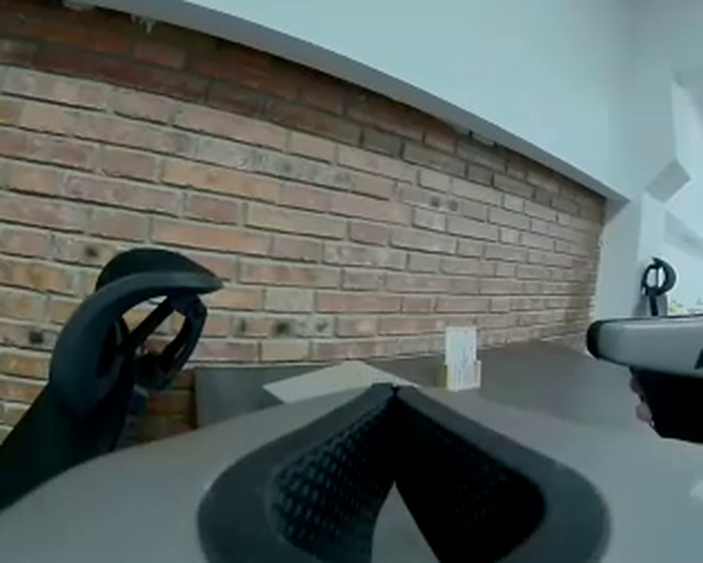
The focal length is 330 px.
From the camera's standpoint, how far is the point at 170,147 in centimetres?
57.6

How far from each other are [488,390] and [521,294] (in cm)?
53.2

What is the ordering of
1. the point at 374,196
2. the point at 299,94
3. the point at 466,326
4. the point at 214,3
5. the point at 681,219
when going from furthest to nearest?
1. the point at 681,219
2. the point at 466,326
3. the point at 374,196
4. the point at 299,94
5. the point at 214,3

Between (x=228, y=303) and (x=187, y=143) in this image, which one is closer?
(x=187, y=143)

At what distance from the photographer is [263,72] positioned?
0.616 metres

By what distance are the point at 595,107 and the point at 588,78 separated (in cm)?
11.8

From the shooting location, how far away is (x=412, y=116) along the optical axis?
2.604 ft

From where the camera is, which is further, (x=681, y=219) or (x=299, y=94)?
(x=681, y=219)

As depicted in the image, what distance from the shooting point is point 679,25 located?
956 mm

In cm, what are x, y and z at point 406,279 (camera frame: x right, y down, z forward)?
(14.1, -0.4, 87.2)

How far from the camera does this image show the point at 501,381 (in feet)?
2.585

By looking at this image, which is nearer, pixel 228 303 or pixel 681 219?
pixel 228 303

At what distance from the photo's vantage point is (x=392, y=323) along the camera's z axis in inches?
34.53

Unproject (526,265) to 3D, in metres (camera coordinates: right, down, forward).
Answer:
(0.624, -0.044, 1.111)

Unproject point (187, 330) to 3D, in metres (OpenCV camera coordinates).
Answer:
(-0.198, 0.062, 0.397)

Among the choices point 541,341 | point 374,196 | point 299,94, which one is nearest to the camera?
point 299,94

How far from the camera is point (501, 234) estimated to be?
1.022 meters

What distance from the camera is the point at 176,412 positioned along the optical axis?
2.185 feet

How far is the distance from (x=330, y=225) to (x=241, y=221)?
196mm

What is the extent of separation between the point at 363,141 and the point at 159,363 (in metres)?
0.620

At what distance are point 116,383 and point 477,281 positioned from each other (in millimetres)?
937

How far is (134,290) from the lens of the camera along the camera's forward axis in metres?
0.244

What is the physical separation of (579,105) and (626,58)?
2.314ft
